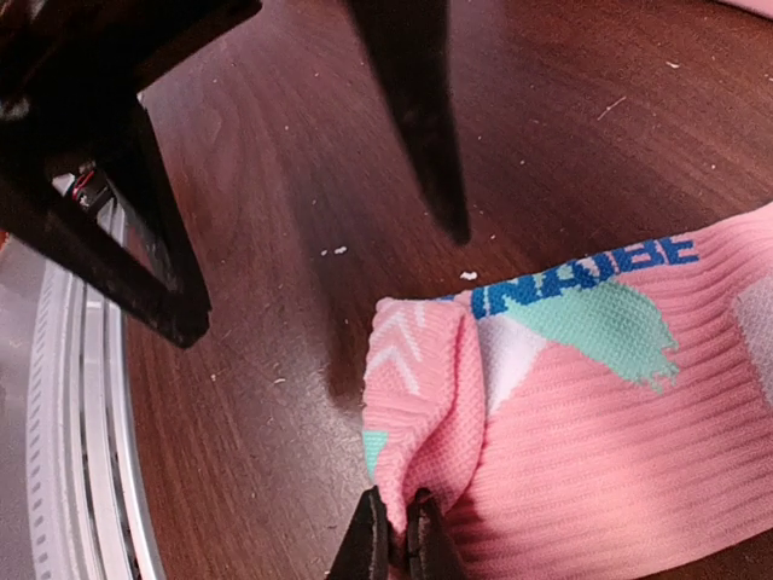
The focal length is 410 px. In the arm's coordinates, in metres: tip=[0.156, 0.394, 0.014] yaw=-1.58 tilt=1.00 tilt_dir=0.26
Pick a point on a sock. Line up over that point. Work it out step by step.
Sock: pixel (581, 407)
Going straight down, the gripper lands at: (410, 506)
Error right in the picture ≈ 0.046 m
Error up in the picture ≈ 0.019 m
Picture right, in the arm's axes = (cos(yaw), sin(yaw)) = (cos(-1.58), sin(-1.58)) = (-0.009, -1.000)
Picture up, in the arm's axes = (-sin(yaw), cos(yaw)) = (1.000, -0.009)
Move = error right * picture right + error up * picture up = 0.046 * (-0.009, -1.000) + 0.019 * (1.000, -0.009) = (0.019, -0.046) m
Goal = tip + move = (0.156, 0.394) + (0.019, -0.046) = (0.175, 0.348) m
Length of the move = sqrt(0.019^2 + (-0.046)^2) = 0.050 m
Already lined up (within 0.02 m)? 0.050 >= 0.02, so no
